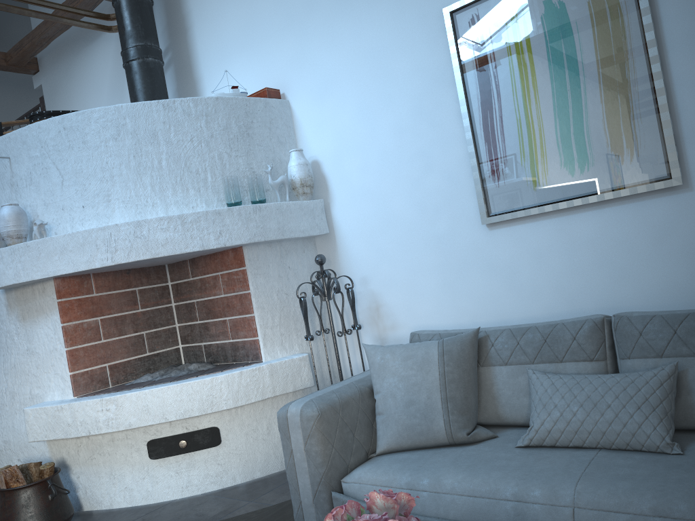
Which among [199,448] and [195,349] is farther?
[195,349]

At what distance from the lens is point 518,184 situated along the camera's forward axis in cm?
308

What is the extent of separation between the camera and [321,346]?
3910 mm

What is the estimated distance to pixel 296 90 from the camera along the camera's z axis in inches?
157

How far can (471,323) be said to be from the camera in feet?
11.0

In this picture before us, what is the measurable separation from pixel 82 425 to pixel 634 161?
318cm

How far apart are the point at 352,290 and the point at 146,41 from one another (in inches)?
93.3

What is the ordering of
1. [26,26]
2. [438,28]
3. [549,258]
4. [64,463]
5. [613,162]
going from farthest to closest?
[26,26], [64,463], [438,28], [549,258], [613,162]

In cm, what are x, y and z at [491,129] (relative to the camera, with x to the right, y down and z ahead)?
(75, -68, 315)

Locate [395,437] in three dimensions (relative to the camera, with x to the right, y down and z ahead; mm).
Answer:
(196, 728, 2467)

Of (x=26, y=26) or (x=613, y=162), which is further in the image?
(x=26, y=26)

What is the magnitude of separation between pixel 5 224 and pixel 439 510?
9.37 feet

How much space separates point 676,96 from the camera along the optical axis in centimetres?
264

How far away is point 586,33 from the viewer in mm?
2812

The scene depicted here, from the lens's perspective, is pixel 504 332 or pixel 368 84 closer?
pixel 504 332

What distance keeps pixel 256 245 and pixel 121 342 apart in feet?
3.47

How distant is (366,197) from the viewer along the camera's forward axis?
3726 millimetres

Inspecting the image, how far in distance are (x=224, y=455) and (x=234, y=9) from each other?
3022mm

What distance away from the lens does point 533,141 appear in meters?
3.01

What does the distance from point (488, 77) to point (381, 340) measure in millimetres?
1662

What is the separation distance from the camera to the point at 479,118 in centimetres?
318

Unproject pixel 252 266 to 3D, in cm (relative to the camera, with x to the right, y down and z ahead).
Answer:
(-58, 4, 366)

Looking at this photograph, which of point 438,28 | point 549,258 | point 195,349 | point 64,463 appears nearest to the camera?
point 549,258
